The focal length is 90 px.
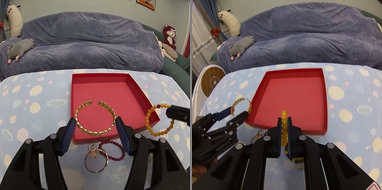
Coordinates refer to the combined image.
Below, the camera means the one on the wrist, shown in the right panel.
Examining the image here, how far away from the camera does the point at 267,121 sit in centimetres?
29.1

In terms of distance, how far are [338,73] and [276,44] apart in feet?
2.56

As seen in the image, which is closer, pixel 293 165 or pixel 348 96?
pixel 293 165

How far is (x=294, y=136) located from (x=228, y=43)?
1.58m

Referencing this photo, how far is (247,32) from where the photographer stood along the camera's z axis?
1196 mm

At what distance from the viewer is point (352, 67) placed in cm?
35.6

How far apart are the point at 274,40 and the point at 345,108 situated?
1106 mm

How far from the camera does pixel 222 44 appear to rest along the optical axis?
1018mm

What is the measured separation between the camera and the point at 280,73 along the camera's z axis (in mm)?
395

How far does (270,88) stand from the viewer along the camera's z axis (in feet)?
1.27

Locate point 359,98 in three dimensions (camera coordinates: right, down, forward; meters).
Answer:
(0.268, 0.009, 0.253)

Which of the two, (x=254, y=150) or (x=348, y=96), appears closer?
(x=254, y=150)

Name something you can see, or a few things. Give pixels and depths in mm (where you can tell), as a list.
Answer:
- yellow bead bracelet (284, 115)
- red tray (260, 89): 350 mm
- bangle (249, 105)

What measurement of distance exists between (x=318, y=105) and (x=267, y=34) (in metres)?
1.34

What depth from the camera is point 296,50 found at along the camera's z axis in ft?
2.59

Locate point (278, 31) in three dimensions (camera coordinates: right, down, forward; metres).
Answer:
(-0.117, -0.894, 1.039)

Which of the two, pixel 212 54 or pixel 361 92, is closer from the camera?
pixel 361 92

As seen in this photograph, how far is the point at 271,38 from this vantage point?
1.13 meters
